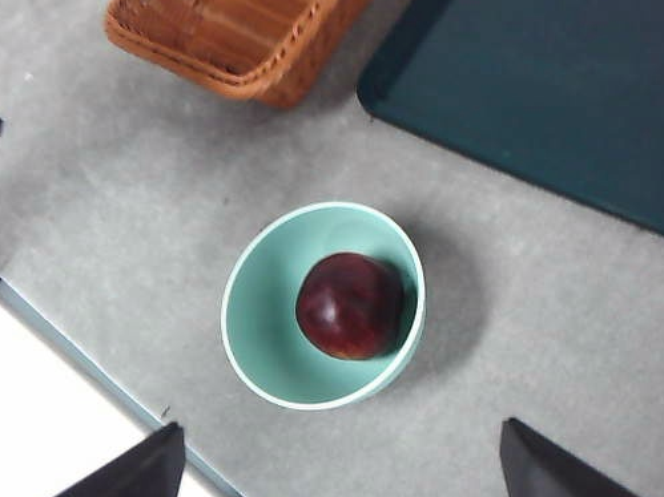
### how far do I still have to push forward to be even with the bowl located at (258, 330)
Measure in mm. Reply in plain English.
218 millimetres ahead.

### how much do we shift the wrist sideways to center the fingers on the bowl located at (258, 330)
Measure in mm. Reply in plain English.
From here, 50 millimetres left.

